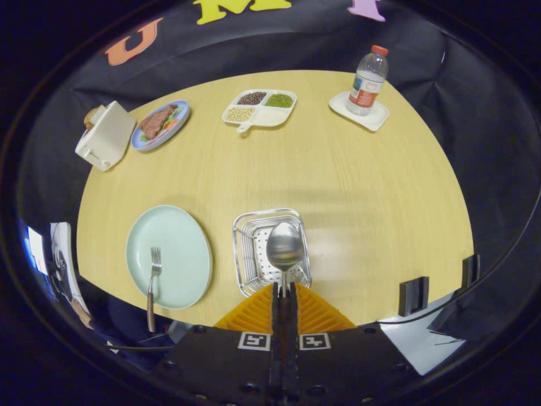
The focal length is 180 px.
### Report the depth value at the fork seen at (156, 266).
About 27.4 centimetres

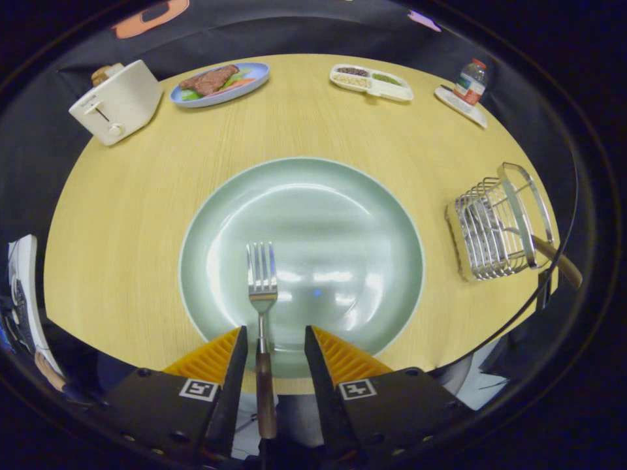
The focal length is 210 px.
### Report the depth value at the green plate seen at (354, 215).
About 18.9 centimetres

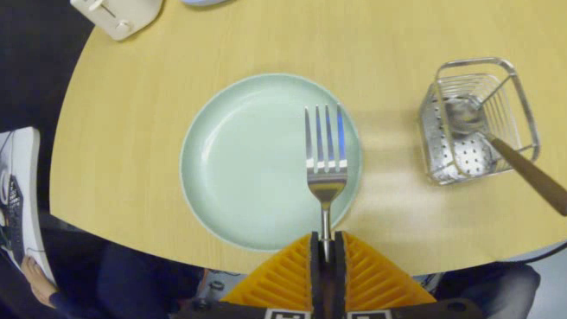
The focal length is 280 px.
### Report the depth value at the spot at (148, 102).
About 38.5 centimetres

